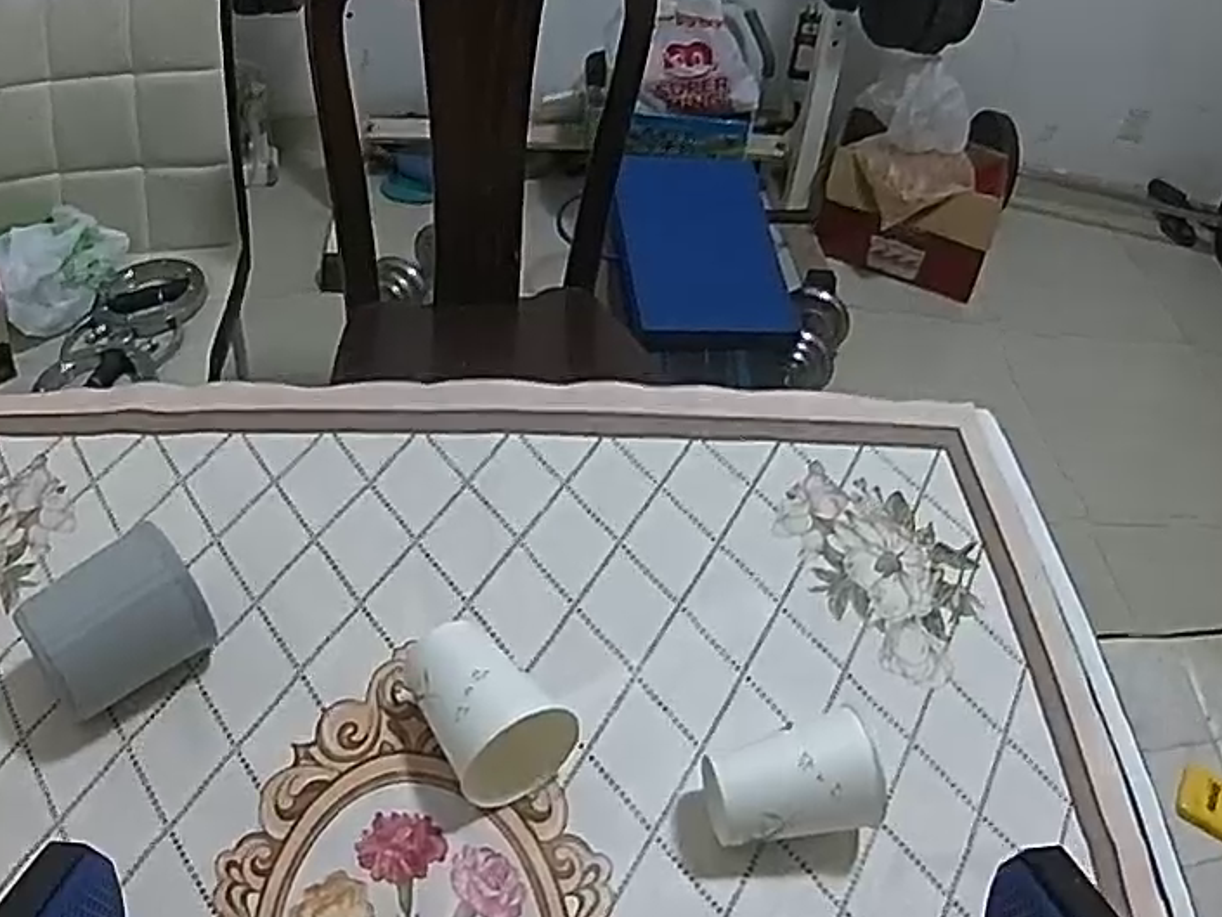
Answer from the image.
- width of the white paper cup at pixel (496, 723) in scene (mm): 59
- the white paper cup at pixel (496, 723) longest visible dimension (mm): 104
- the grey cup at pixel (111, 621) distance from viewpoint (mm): 560
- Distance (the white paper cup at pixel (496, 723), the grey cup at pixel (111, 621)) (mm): 223
